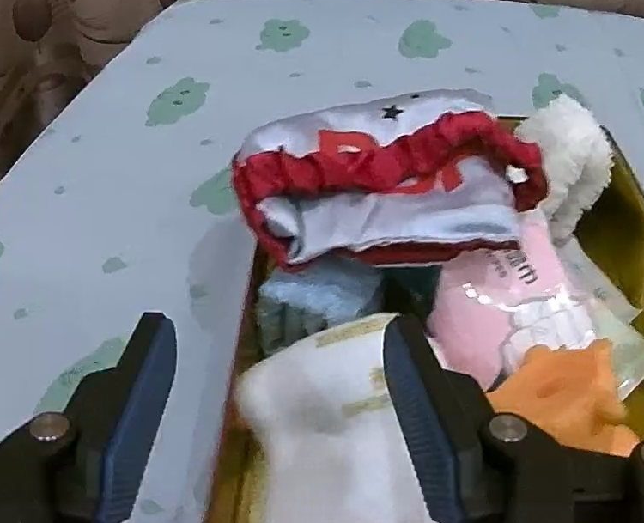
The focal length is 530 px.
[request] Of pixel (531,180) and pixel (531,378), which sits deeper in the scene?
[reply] Pixel (531,180).
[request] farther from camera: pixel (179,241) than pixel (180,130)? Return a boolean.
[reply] False
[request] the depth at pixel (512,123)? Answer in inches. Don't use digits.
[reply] Ten inches.
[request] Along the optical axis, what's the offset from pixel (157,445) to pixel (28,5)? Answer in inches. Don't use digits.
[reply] Fourteen inches.
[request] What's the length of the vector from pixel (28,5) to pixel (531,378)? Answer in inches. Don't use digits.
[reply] Twenty-eight inches.
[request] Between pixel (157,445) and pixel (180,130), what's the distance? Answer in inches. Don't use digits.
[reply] Nine inches.
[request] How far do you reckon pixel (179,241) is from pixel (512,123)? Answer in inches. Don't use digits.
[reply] Seven inches.
